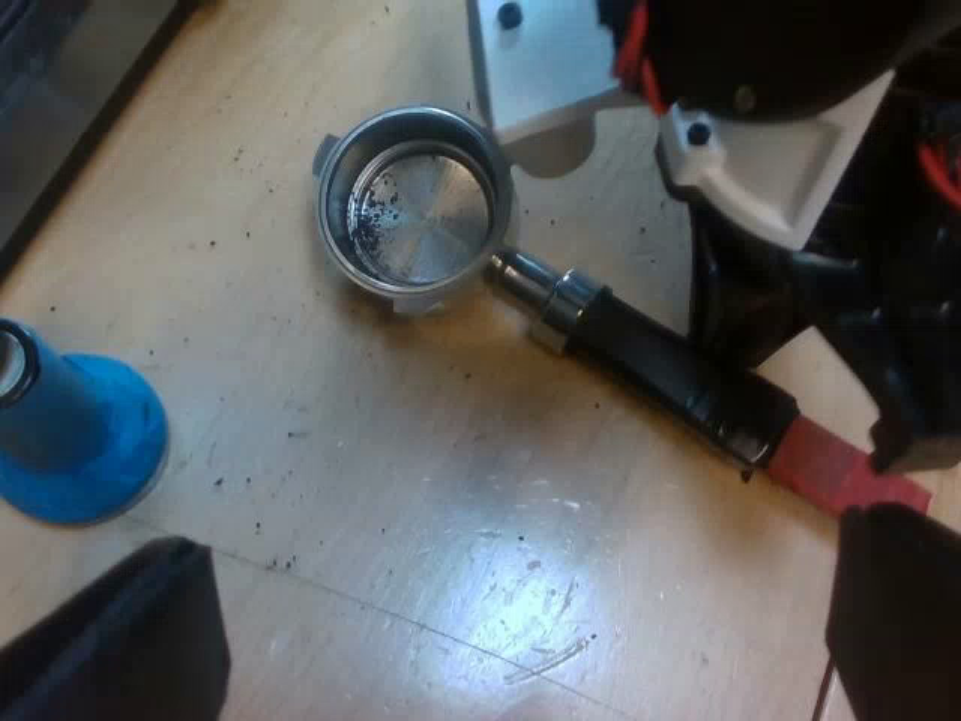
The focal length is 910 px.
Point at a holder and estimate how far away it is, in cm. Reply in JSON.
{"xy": [559, 307], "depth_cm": 28.7}
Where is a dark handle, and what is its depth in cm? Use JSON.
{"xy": [668, 376], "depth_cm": 28.4}
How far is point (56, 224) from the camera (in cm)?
30.0
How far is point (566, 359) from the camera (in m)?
0.303
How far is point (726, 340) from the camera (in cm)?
27.3
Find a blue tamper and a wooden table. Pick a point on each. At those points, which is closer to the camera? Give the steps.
Blue tamper: at (75, 436), depth ≈ 24.3 cm
Wooden table: at (376, 511), depth ≈ 27.9 cm
Comparison: 24.3 < 27.9
Closer to the camera: blue tamper
